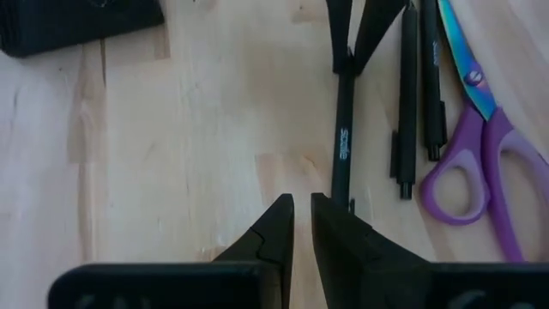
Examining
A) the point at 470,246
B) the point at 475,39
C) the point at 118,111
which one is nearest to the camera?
the point at 470,246

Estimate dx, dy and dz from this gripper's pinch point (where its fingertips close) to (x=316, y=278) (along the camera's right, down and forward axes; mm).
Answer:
(11, 45, 37)

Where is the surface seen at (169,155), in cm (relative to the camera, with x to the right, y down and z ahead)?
(-6.5, -0.1, 16.6)

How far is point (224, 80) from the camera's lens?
18.3 cm

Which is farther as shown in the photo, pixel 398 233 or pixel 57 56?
pixel 57 56

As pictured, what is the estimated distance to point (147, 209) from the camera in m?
0.156

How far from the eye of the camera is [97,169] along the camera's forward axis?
0.163m

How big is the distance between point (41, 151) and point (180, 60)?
0.101m

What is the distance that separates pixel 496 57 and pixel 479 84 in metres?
0.036

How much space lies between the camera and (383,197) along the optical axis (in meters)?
0.160

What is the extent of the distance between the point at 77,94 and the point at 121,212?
8.6cm

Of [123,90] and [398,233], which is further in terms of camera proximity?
[123,90]

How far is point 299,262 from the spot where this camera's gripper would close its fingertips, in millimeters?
54

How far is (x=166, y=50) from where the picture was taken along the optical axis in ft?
0.623

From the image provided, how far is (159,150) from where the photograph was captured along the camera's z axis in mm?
167

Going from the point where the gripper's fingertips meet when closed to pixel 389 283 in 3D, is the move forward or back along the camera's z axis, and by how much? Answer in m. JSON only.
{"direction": "back", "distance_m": 0.063}

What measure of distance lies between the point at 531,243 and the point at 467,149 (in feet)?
0.200

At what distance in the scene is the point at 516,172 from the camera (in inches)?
6.52

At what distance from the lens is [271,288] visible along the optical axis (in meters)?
0.039

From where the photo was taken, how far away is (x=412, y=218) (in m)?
0.157

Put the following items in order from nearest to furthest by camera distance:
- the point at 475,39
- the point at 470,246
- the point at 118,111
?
the point at 470,246 < the point at 118,111 < the point at 475,39

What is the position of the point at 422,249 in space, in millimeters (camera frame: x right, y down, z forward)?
(80, 51, 152)

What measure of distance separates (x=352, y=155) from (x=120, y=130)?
0.469ft

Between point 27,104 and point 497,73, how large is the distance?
31.1 cm

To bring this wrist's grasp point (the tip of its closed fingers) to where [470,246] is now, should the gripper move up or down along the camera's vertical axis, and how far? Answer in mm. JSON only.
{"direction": "down", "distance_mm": 31}

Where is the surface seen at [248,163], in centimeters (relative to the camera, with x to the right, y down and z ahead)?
(-1.7, 0.4, 16.6)

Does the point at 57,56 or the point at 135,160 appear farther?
the point at 57,56
